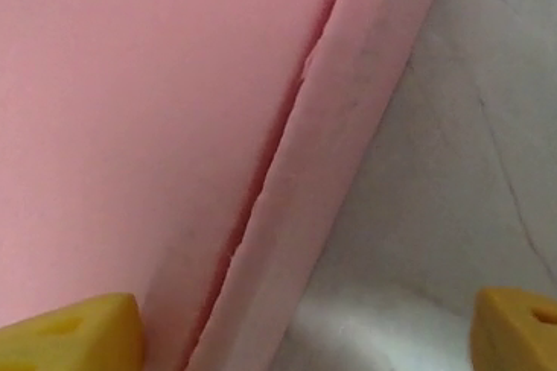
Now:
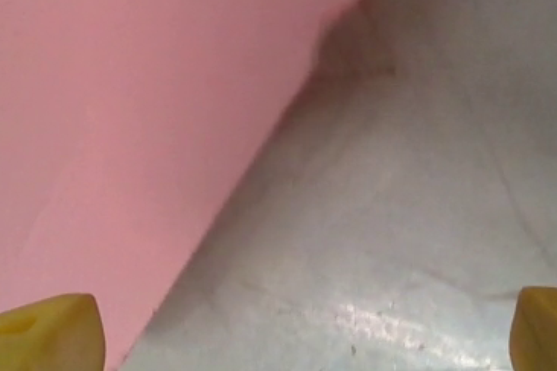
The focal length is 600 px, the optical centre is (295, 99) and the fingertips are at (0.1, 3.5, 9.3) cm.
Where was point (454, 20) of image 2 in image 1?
[477, 11]
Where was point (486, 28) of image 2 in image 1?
[513, 22]
